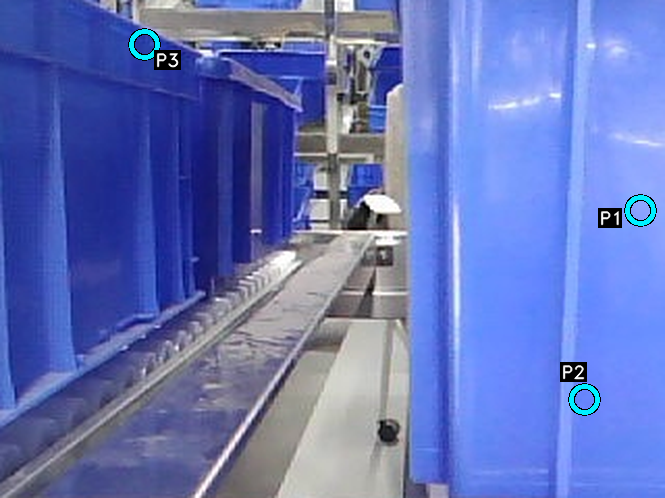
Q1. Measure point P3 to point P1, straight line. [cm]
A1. 36.4 centimeters

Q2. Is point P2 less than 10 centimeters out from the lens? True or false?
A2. false

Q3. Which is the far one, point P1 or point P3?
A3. point P3

